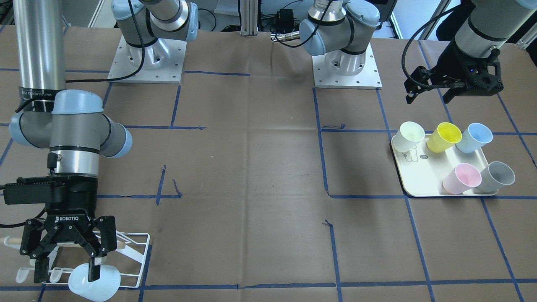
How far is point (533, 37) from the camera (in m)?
1.21
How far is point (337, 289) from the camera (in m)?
0.74
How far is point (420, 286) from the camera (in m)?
0.75
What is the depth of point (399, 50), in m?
1.20
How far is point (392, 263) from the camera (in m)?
0.78
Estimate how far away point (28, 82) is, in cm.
56.6
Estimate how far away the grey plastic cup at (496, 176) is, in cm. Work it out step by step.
Real size ≈ 8.3 cm
Edges: (496, 162), (496, 189)
Size in the image = 189 - 162 = 27 px
Focal length ≈ 290 px
Distance = focal length * real size / size in the image = 290 * 8.3 / 27 = 89.1 cm
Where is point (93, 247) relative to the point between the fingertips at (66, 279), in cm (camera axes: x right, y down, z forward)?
4.8, -5.6, -0.6
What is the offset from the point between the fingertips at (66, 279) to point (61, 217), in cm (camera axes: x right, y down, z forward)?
-1.2, -10.3, 0.5
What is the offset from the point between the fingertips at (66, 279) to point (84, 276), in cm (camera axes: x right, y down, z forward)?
-3.4, 3.5, 9.8
